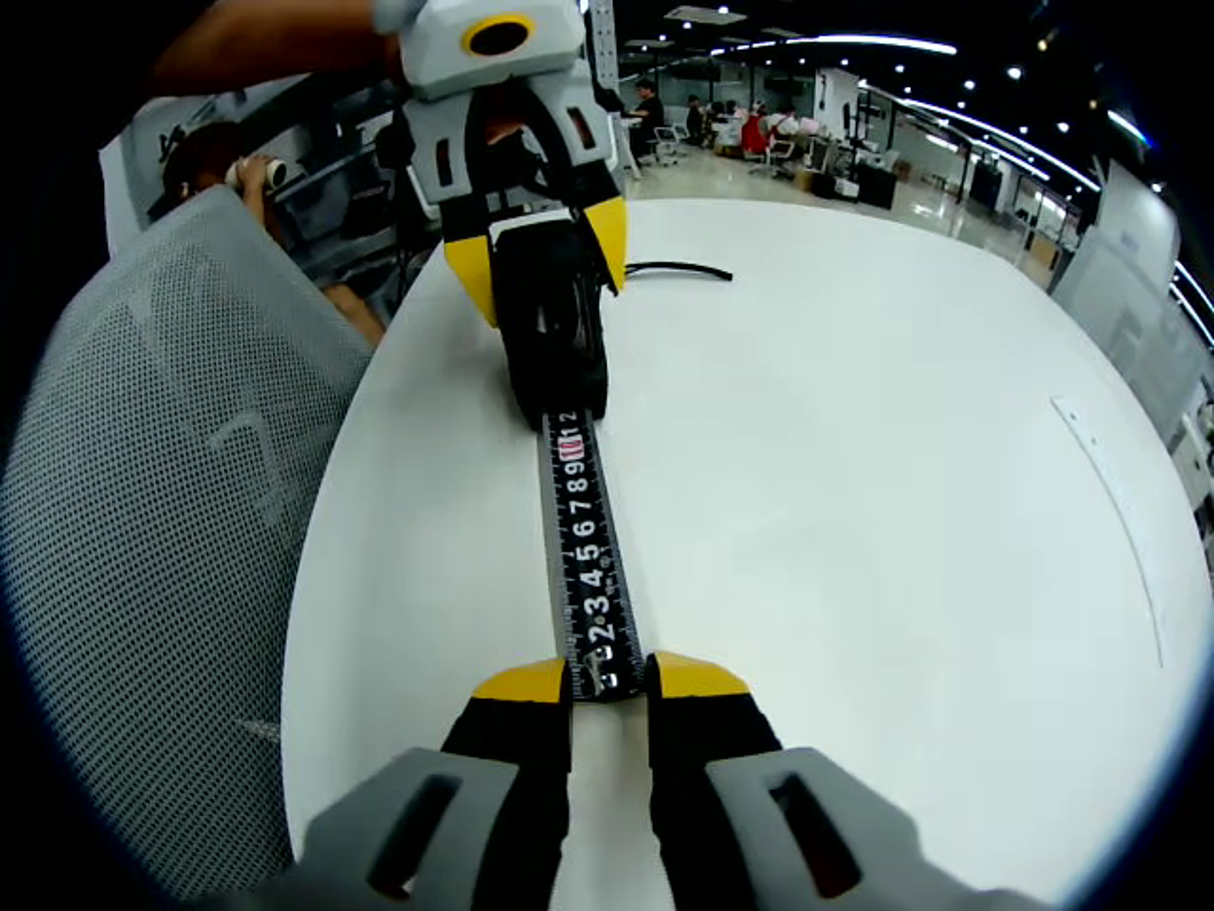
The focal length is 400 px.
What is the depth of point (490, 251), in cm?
15.9
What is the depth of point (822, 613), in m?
0.131
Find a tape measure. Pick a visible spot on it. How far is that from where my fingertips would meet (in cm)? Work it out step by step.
Where the fingertips would meet: pixel (625, 652), depth ≈ 12.5 cm
Tape measure: pixel (604, 653), depth ≈ 11.9 cm
Ahead = object depth − fingertip depth = 11.9 − 12.5 = -0.6 cm
Right of the fingertips ≈ -0.7 cm
Down from the fingertips ≈ -0.3 cm
Straight-line distance = √(ahead² + right² + down²) = √((-0.6)² + (-0.7)² + (-0.3)²) = 1.0 cm
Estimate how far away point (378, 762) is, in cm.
10.1
